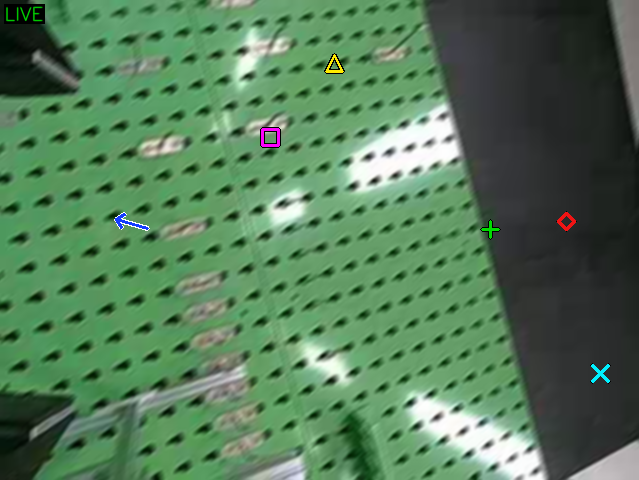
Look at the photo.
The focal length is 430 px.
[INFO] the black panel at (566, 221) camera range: 116.5 cm
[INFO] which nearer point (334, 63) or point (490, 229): point (334, 63)
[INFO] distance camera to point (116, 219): 72.6 cm
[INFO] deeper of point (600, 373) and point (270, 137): point (600, 373)
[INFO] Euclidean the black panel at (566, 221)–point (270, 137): 81.5 cm
